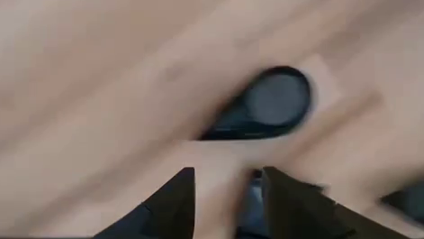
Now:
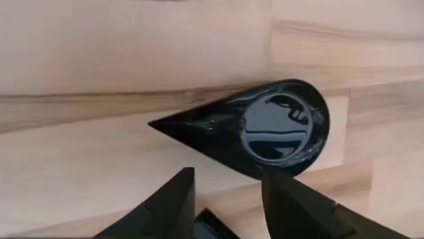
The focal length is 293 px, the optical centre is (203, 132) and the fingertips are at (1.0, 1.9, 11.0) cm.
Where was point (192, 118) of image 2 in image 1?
[222, 121]
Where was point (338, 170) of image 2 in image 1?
[345, 100]
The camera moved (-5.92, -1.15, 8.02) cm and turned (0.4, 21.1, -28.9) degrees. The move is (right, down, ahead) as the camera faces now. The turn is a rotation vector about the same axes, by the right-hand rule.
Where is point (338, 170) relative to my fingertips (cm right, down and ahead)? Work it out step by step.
Match in image 1: (345, 100)
Lens distortion: small
Corrected for the turn = (345, 100) rotated by (-0.4, -21.1, 28.9) degrees = (229, 145)
Parallax in x = 229 − 338 = -109 px
Pixels from centre = 229 − 203 = 26 px
Depth = (focal length × move right − pixels from centre × move ahead) ÷ parallax = (293 × (-5.92) − 26 × 8.02) ÷ (-109) = (-1734.56 − 208.52) ÷ (-109) = -1943.08 ÷ (-109) = 17.8 cm
Right of the camera = (x − centre x) × depth ÷ focal length = (338 − 203) × 17.8 ÷ 293 = 8.2 cm
Down from the camera = (y − centre y) × depth ÷ focal length = (170 − 132) × 17.8 ÷ 293 = 2.3 cm
Offset = (right, down, depth) − fingertips = (8.2, 2.3, 17.8) − (1.0, 1.9, 11.0) = (7.2, 0.4, 6.8) cm
Between the fingers? no
